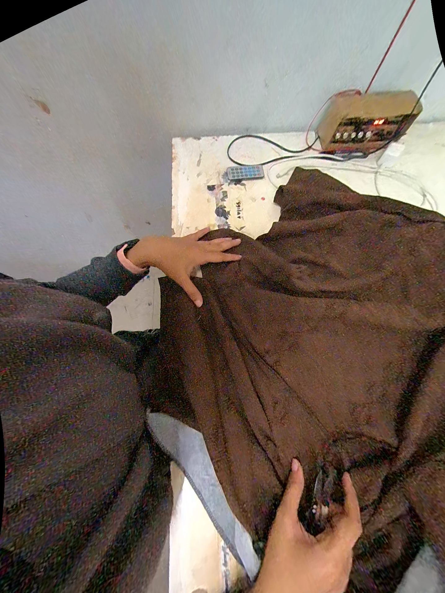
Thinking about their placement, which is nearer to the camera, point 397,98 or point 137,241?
point 137,241

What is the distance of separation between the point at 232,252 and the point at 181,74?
290 millimetres

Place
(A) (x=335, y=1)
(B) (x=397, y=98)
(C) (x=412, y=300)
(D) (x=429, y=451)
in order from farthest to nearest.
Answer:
(B) (x=397, y=98) → (A) (x=335, y=1) → (C) (x=412, y=300) → (D) (x=429, y=451)

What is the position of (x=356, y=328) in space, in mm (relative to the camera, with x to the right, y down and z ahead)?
(224, 53, 321)

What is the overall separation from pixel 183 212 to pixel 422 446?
0.550 metres

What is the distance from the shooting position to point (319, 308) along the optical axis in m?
0.327

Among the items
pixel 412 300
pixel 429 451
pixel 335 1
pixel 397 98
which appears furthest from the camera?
pixel 397 98

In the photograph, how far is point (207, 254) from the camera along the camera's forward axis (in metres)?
0.365

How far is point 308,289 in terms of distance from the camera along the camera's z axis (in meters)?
0.335

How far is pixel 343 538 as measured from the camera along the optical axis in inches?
8.10

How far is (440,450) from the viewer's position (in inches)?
9.62

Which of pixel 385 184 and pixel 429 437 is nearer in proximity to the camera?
pixel 429 437

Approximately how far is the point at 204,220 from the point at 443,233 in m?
0.441

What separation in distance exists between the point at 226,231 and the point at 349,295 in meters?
0.259

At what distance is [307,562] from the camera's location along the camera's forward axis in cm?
20.6

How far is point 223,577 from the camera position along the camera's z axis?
24.3 centimetres

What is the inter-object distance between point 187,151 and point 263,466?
63.9 cm

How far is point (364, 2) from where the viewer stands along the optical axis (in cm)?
39.1

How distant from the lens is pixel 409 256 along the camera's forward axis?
34.6 cm

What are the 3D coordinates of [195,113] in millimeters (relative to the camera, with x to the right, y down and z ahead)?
(-59, -401, 423)

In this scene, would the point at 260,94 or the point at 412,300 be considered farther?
the point at 260,94

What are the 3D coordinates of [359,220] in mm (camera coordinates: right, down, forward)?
(262, -146, 370)

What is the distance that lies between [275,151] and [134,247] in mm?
440
